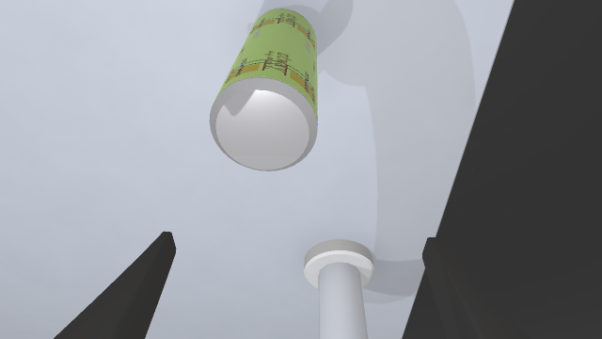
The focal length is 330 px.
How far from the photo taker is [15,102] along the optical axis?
1.006 ft

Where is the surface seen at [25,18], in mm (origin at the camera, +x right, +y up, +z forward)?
(-215, 118, 260)

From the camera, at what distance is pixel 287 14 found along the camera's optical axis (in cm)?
23.4

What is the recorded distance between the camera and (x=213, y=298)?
50.4cm

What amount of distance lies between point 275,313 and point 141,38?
0.43m

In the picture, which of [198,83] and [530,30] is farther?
[530,30]

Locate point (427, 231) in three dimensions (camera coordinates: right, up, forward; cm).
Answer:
(15.1, -7.3, 39.6)

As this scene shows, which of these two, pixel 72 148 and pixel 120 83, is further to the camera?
pixel 72 148

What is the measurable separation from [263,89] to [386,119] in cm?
18.4

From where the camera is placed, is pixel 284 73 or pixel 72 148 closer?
pixel 284 73

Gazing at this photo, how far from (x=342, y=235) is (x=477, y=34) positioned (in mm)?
253

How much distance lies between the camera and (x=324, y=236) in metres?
0.41

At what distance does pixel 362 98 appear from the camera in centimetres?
29.3

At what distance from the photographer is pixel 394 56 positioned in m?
0.27

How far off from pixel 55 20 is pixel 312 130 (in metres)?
0.24

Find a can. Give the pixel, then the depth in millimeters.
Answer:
(270,95), 148 millimeters

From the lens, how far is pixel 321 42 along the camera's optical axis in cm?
26.4

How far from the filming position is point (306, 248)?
42.3 cm
